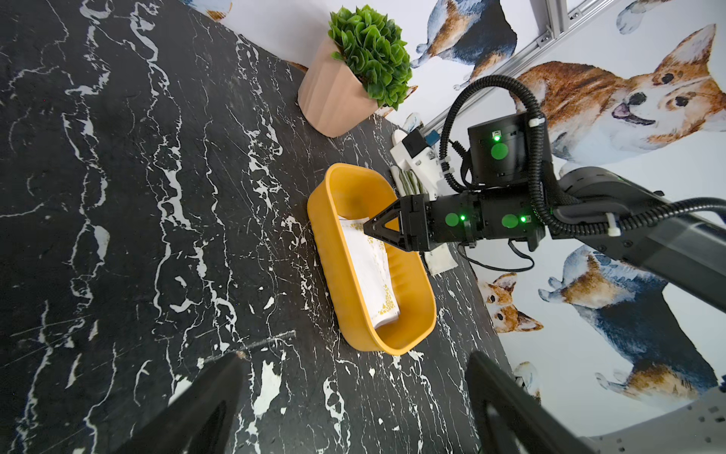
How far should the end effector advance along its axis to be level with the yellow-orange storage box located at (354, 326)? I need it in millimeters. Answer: 149 mm.
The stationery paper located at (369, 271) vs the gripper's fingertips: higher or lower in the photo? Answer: Higher.
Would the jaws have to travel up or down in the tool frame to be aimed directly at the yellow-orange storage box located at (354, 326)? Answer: Down.
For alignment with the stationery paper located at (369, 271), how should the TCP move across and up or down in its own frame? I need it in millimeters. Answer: Right 21 mm, then down 138 mm.
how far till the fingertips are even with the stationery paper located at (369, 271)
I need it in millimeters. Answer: 236 mm.
